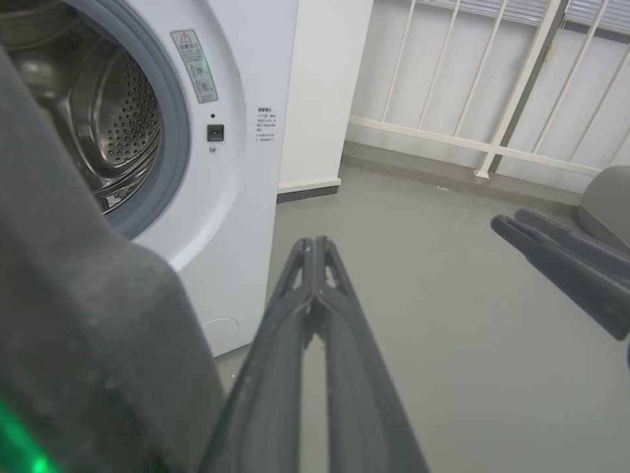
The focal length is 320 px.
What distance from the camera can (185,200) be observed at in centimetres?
46.0

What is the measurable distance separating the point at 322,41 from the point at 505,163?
108.7 cm

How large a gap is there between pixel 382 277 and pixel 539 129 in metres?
1.091

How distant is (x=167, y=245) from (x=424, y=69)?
4.735 feet

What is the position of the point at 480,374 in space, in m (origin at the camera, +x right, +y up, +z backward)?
(0.385, -0.322, -0.744)

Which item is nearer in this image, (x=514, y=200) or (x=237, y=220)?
(x=237, y=220)

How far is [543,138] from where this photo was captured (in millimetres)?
1412

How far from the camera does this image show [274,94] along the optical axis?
42.6 centimetres

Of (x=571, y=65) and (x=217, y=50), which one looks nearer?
(x=217, y=50)

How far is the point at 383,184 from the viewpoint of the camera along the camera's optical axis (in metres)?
1.599

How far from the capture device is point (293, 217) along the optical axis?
121.2 cm

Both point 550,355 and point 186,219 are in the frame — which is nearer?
point 186,219

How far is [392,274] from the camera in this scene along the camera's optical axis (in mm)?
1014

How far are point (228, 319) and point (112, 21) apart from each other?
489 mm

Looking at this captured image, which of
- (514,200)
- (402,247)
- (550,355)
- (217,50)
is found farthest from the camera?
(514,200)

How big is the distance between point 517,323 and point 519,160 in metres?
0.970

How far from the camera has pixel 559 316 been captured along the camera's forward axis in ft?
3.112

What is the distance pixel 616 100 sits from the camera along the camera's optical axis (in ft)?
4.073

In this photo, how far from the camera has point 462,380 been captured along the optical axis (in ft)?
2.382

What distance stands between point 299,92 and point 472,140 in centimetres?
92.8

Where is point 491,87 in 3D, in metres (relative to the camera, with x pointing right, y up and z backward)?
(0.782, 0.665, -1.383)

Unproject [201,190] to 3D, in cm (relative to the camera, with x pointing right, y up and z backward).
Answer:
(-16.4, 6.7, -46.5)

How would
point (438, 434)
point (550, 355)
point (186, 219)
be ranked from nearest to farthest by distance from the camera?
point (186, 219), point (438, 434), point (550, 355)
